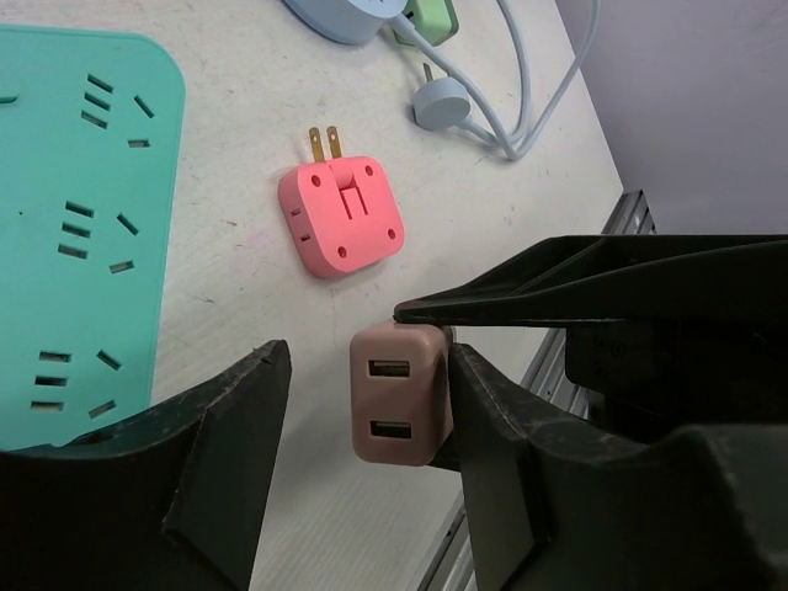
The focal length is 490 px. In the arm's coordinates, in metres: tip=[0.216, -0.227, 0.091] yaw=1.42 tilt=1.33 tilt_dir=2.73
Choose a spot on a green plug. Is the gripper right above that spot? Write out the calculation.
Green plug: at (434, 30)
Going straight down, the gripper lands at: (367, 354)
Offset right in the image ≈ 0.096 m
Offset up in the image ≈ 0.244 m
Image right, in the arm's axes = (cos(yaw), sin(yaw)) = (cos(1.42), sin(1.42)) = (0.150, 0.989)
Image up, in the arm's axes = (-sin(yaw), cos(yaw)) = (-0.989, 0.150)
Move = offset right × image right + offset up × image up = 0.096 × (0.150, 0.989) + 0.244 × (-0.989, 0.150) = (-0.227, 0.132) m
Target = tip + move = (0.216, -0.227) + (-0.227, 0.132) = (-0.011, -0.095) m
Distance to move = √((-0.227)² + 0.132²) = 0.263 m
Lined up (within 0.02 m)? 0.263 ≥ 0.02, so no
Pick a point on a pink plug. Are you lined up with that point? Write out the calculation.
Pink plug: at (337, 203)
Going straight down, the gripper lands at: (367, 354)
Offset right in the image ≈ 0.031 m, after correcting for the viewing angle (in raw pixels, the point is left of the landing spot)
Offset up in the image ≈ 0.088 m
Image right, in the arm's axes = (cos(yaw), sin(yaw)) = (cos(1.42), sin(1.42)) = (0.150, 0.989)
Image up, in the arm's axes = (-sin(yaw), cos(yaw)) = (-0.989, 0.150)
Move = offset right × image right + offset up × image up = 0.031 × (0.150, 0.989) + 0.088 × (-0.989, 0.150) = (-0.082, 0.044) m
Target = tip + move = (0.216, -0.227) + (-0.082, 0.044) = (0.134, -0.183) m
Distance to move = √((-0.082)² + 0.044²) = 0.093 m
Lined up (within 0.02 m)? 0.093 ≥ 0.02, so no
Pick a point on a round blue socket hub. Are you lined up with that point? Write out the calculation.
Round blue socket hub: at (346, 21)
Going straight down, the gripper lands at: (367, 354)
Offset right in the image ≈ 0.026 m, after correcting for the viewing angle (in raw pixels, the point is left of the landing spot)
Offset up in the image ≈ 0.197 m
Image right, in the arm's axes = (cos(yaw), sin(yaw)) = (cos(1.42), sin(1.42)) = (0.150, 0.989)
Image up, in the arm's axes = (-sin(yaw), cos(yaw)) = (-0.989, 0.150)
Move = offset right × image right + offset up × image up = 0.026 × (0.150, 0.989) + 0.197 × (-0.989, 0.150) = (-0.191, 0.055) m
Target = tip + move = (0.216, -0.227) + (-0.191, 0.055) = (0.025, -0.172) m
Distance to move = √((-0.191)² + 0.055²) = 0.199 m
Lined up (within 0.02 m)? 0.199 ≥ 0.02, so no
